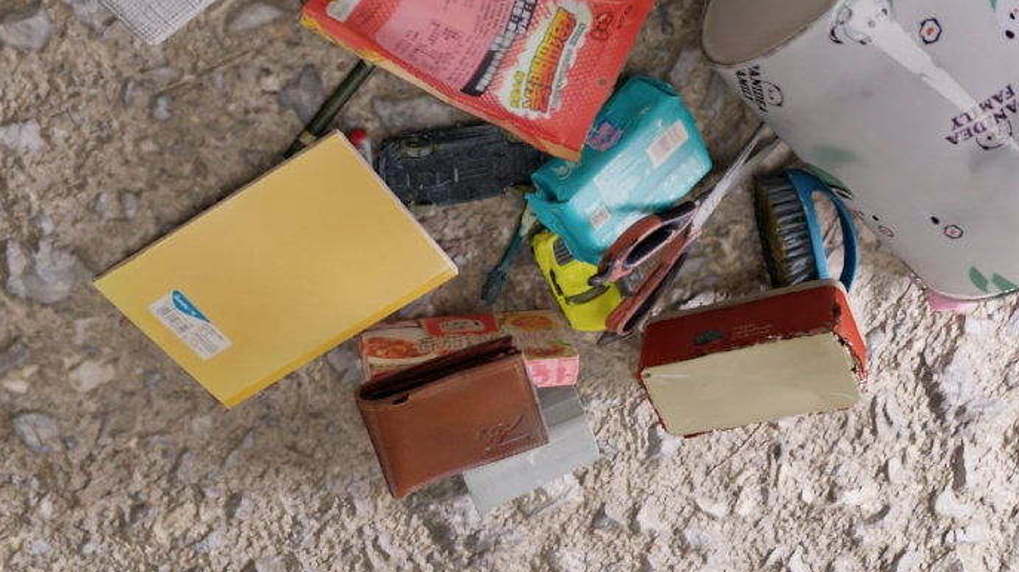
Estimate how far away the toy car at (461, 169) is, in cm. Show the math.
Edge pixels: (379, 176), (541, 152)
Real span parallel to the image plane ~ 11.6 cm
Span in pixels = sqrt((541 - 379)**2 + (176 - 152)**2) = 164 px
Focal length ~ 1360 px
Depth = focal length * real span / span in pixels = 1360 * 11.6 / 164 = 96.2 cm
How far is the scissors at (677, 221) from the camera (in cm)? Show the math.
Edge pixels: (771, 133), (601, 336)
Real span parallel to the image plane ~ 19.5 cm
Span in pixels = sqrt((771 - 601)**2 + (336 - 133)**2) = 265 px
Depth = focal length * real span / span in pixels = 1360 * 19.5 / 265 = 100.1 cm
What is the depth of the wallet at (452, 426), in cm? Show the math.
Edge pixels: (371, 442), (532, 383)
Real span parallel to the image plane ~ 12.2 cm
Span in pixels = sqrt((532 - 371)**2 + (442 - 383)**2) = 171 px
Depth = focal length * real span / span in pixels = 1360 * 12.2 / 171 = 97.0 cm
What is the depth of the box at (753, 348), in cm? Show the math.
Edge pixels: (640, 383), (862, 336)
Real span parallel to the image plane ~ 17.6 cm
Span in pixels = sqrt((862 - 640)**2 + (383 - 336)**2) = 227 px
Depth = focal length * real span / span in pixels = 1360 * 17.6 / 227 = 105.4 cm
